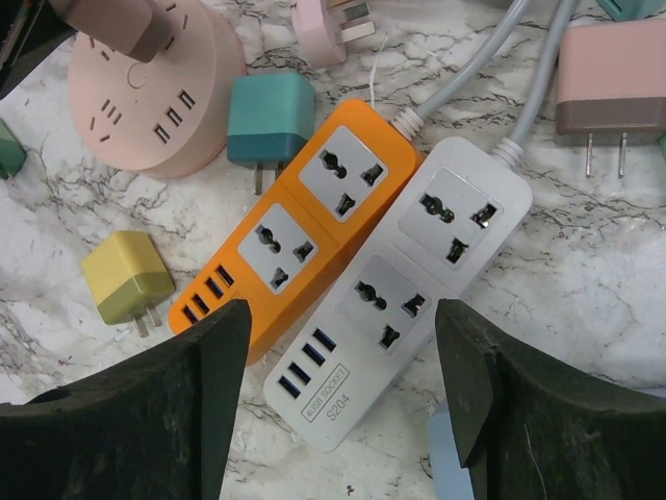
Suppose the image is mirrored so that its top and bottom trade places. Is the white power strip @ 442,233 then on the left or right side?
right

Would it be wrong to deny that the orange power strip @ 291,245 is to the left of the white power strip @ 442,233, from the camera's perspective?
yes

